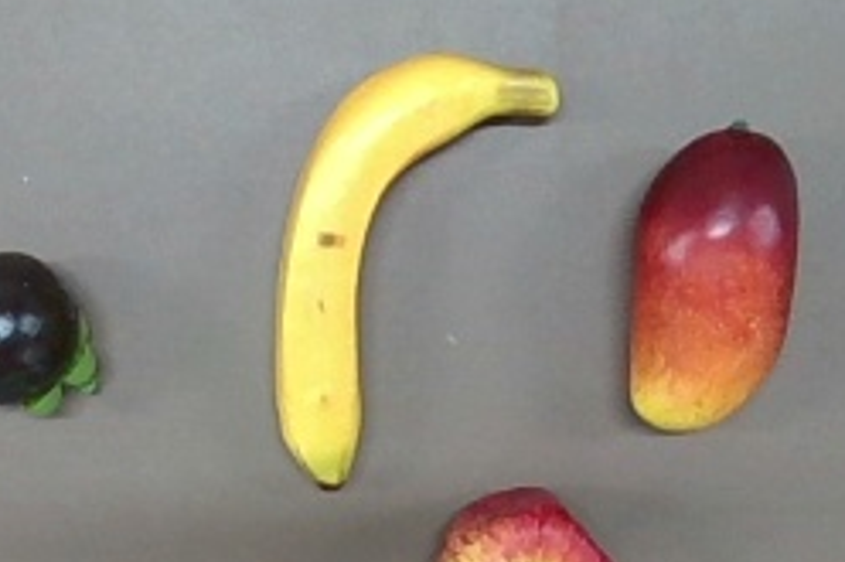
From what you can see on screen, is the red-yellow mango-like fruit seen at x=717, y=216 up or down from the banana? down
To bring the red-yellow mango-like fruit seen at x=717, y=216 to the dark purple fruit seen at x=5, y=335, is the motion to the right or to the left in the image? left
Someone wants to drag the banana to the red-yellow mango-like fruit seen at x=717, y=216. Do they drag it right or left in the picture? right
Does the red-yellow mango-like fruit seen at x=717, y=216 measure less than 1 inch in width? no
